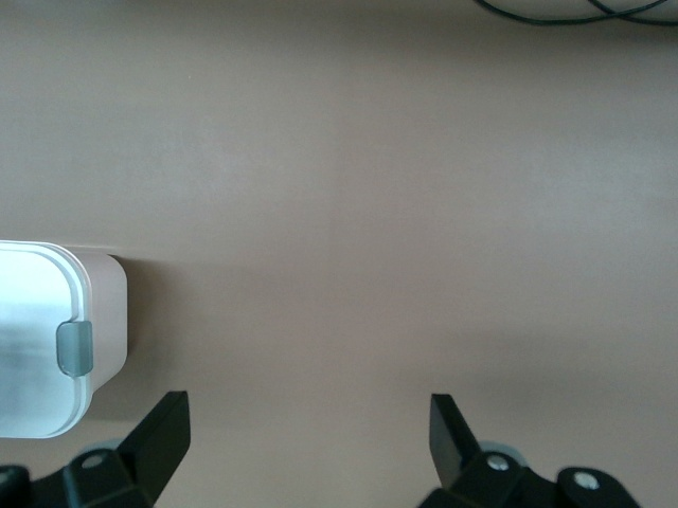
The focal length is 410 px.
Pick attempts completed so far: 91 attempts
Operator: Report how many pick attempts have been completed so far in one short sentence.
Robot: So far, 91 pick attempts have been completed.
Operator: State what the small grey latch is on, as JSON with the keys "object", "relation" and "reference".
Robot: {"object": "grey latch", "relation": "on", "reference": "white lidded container"}
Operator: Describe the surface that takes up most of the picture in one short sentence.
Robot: It is a plain, smooth, beige-grey surface.
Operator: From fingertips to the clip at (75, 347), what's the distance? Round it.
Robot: Something like 44 cm.
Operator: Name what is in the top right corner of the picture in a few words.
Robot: thin dark cables
